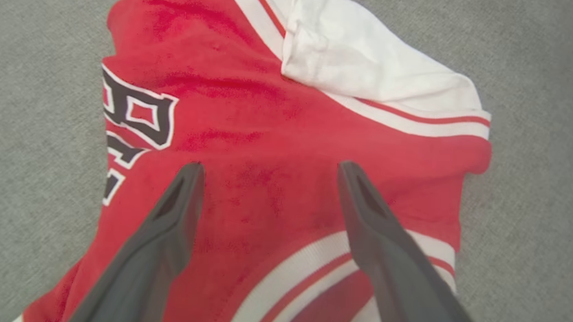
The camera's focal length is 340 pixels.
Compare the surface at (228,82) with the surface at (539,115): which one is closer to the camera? surface at (228,82)
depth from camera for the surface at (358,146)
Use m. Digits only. 0.159
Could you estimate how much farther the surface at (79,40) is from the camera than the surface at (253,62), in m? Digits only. 0.040
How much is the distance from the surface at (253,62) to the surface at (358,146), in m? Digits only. 0.065
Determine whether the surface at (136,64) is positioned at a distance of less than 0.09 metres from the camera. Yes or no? No.
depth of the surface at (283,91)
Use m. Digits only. 0.163
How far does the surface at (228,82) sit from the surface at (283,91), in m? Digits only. 0.027
